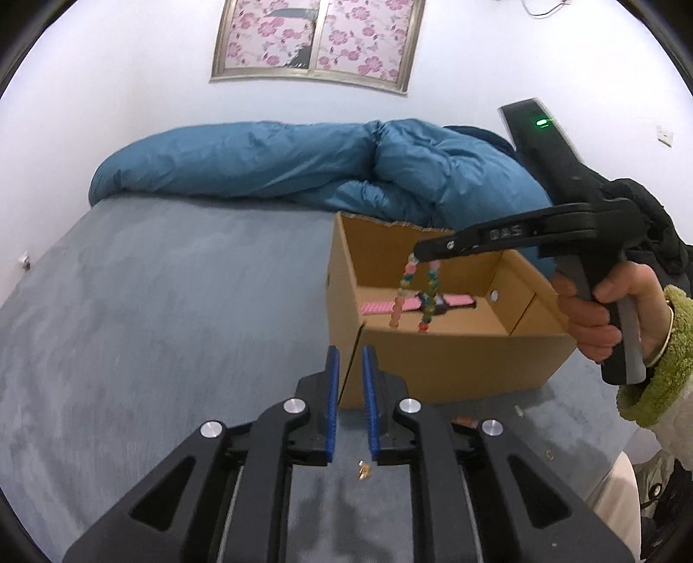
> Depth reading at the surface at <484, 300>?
45.0 cm
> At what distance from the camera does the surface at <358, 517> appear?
15.6 cm
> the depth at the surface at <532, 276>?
33.6 cm
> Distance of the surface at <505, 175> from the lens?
46.6 cm
